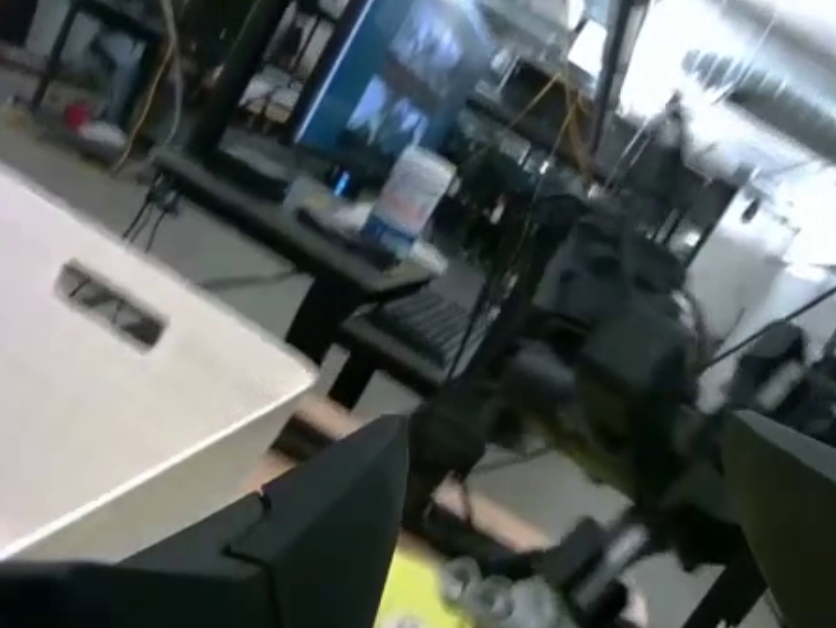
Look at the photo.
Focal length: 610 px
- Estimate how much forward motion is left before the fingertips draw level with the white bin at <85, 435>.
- Close to 10.1 inches.
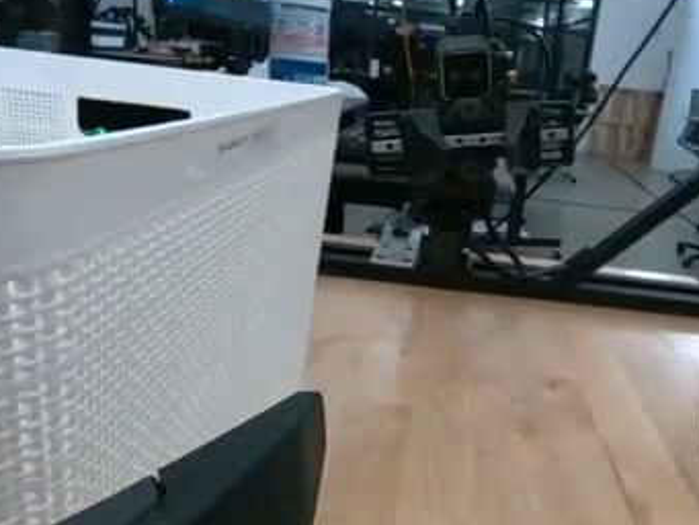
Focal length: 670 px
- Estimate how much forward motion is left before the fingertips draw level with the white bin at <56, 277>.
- Close to 1.4 inches.
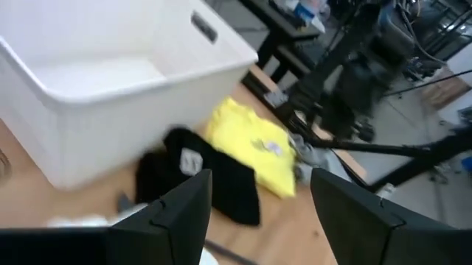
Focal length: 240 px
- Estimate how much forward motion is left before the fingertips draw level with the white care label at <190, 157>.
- Close to 11.8 inches.
